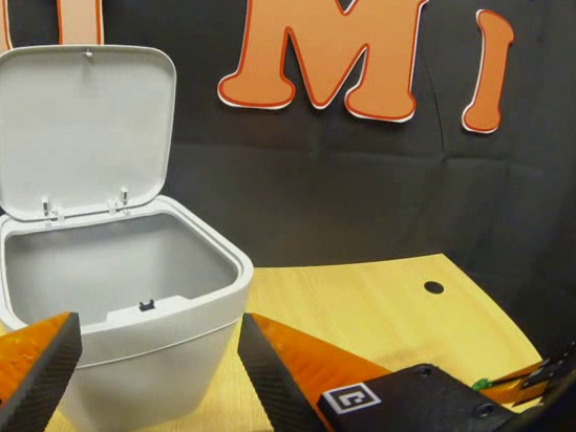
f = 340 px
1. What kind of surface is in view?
A light wood-look tabletop.
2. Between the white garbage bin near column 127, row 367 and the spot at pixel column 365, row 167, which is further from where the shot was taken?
The spot at pixel column 365, row 167, it's more distant.
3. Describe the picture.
An open, pale grey lidded bin stands on a light wooden surface in front of a black backdrop with large orange letters, with gripper fingers at the bottom edge.
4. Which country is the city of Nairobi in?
Nairobi is in Kenya.
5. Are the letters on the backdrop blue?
No, they're orange.
